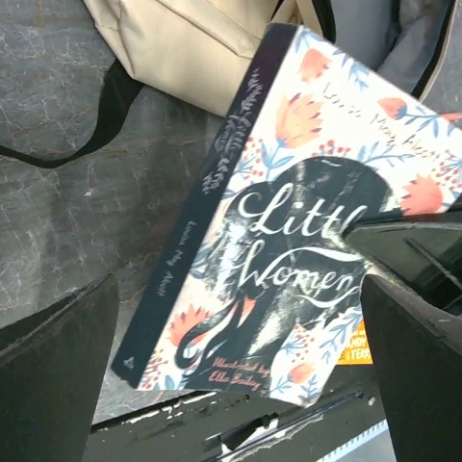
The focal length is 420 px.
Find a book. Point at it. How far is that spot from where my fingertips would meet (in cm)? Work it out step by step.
Where the fingertips would meet: at (240, 284), depth: about 14.9 cm
Book: at (333, 153), depth: about 21.4 cm
Forward = object depth - fingertip depth = 21.4 - 14.9 = 6.5 cm
Right of the fingertips: about 4.7 cm
Down from the fingertips: about -5.9 cm
Straight-line distance = sqrt(forward^2 + right^2 + down^2) = sqrt(6.5^2 + 4.7^2 + (-5.9)^2) = 10.0 cm
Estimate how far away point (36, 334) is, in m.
0.091
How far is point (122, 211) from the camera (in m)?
0.295
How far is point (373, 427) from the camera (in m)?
0.519
